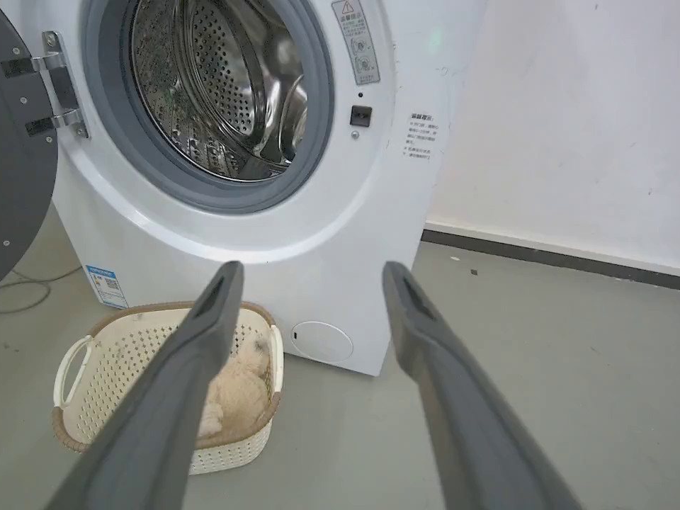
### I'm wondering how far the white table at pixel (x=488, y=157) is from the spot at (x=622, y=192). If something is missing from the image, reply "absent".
absent

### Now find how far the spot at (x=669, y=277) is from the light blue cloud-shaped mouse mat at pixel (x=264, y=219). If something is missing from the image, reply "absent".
absent

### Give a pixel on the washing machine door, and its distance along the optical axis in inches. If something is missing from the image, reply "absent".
(x=21, y=177), 16.4 in

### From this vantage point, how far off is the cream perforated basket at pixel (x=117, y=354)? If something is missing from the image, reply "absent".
approximately 22.1 in

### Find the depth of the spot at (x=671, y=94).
approximately 29.9 in

